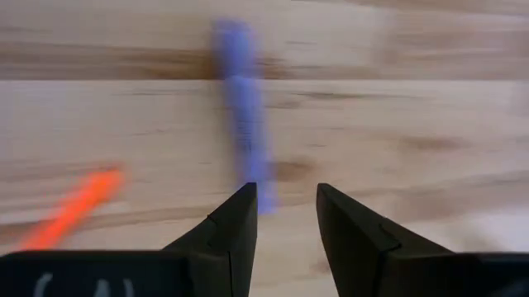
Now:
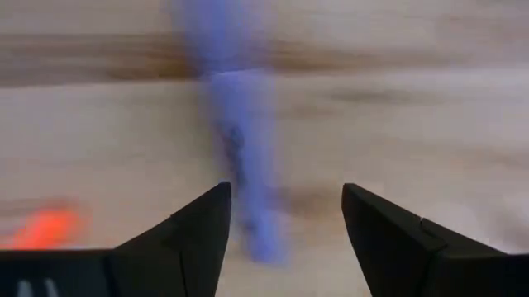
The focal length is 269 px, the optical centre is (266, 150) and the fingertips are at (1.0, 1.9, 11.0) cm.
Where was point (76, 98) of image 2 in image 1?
[124, 89]
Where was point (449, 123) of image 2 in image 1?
[376, 116]
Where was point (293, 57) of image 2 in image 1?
[273, 68]
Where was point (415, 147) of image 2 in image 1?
[356, 131]
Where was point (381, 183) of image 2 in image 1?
[334, 156]
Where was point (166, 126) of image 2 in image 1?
[188, 110]
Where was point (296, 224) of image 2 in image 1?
[280, 185]
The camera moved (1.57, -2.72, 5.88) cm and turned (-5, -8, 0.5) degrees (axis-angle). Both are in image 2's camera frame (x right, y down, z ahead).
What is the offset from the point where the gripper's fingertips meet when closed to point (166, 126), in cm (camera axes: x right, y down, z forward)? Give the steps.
In image 1: (188, 110)
Lens distortion: small
With the camera's turn undone = (188, 110) rotated by (5, 8, -0.5) degrees = (226, 88)
Parallax in x = 226 - 166 = 60 px
Pixels from centre = 226 - 266 = -40 px
Depth = (focal length × move right - pixels from centre × move ahead) / parallax = (269 × 1.57 - (-40) × 5.88) / 60 = (422.33 - (-235.2)) / 60 = 657.53 / 60 = 11.0 cm
Right of the camera = (x - centre x) × depth / focal length = (166 - 266) × 11.0 / 269 = -4.1 cm
Down from the camera = (y - centre y) × depth / focal length = (126 - 150) × 11.0 / 269 = -1.0 cm
Offset = (right, down, depth) - fingertips = (-4.1, -1.0, 11.0) - (1.0, 1.9, 11.0) = (-5.1, -2.9, 0.0) cm
Would the fingertips close on that exact spot? no
